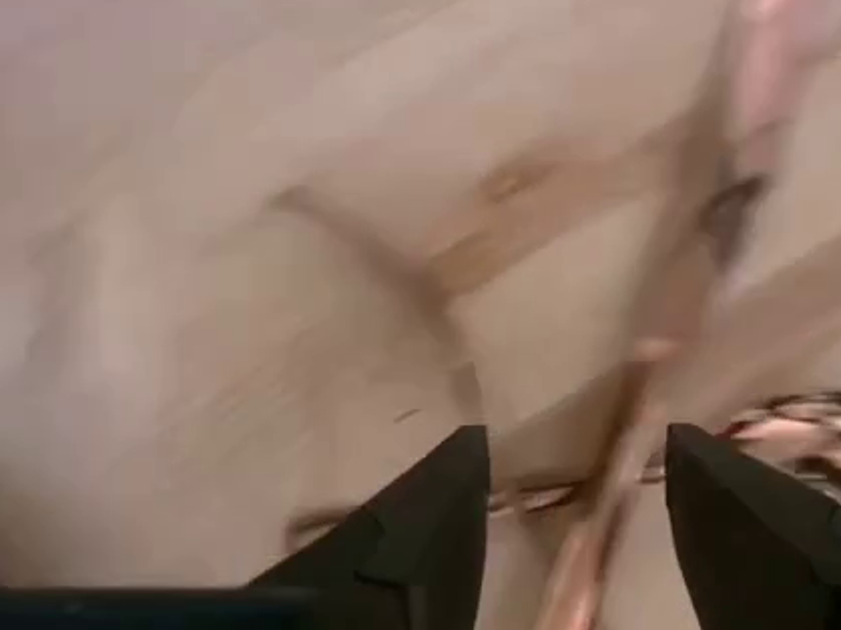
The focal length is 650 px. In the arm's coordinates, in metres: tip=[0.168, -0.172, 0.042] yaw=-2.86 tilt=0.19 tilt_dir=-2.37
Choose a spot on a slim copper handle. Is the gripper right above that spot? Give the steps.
Slim copper handle: at (637, 438)
Spot straight below the gripper: (516, 365)
Offset right in the image ~ 0.031 m
Offset up in the image ~ -0.022 m
Image right, in the arm's axes = (cos(yaw), sin(yaw)) = (cos(-2.86), sin(-2.86)) = (-0.961, -0.278)
Image up, in the arm's axes = (-sin(yaw), cos(yaw)) = (0.278, -0.961)
Move = offset right * image right + offset up * image up = 0.031 * (-0.961, -0.278) + (-0.022) * (0.278, -0.961) = (-0.036, 0.013) m
New position = tip + move = (0.168, -0.172) + (-0.036, 0.013) = (0.132, -0.159) m
Distance to move = sqrt((-0.036)**2 + 0.013**2) = 0.038 m
Lined up (within 0.02 m)? 0.038 >= 0.02, so no
